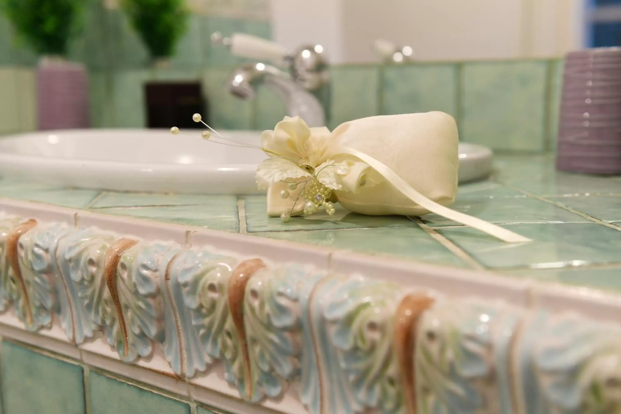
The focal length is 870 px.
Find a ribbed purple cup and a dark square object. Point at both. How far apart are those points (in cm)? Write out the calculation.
Ribbed purple cup: pixel (61, 95), depth ≈ 113.2 cm
Dark square object: pixel (174, 104), depth ≈ 107.6 cm
Offset across the image ≈ 15.5 cm
Depth offset = 113.2 − 107.6 = 5.6 cm
Distance = √(offset across the image² + depth offset²) = √(15.5² + 5.6²) = 16.5 cm
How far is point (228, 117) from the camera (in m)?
1.080
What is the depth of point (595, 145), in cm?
71.5
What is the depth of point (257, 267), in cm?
45.0
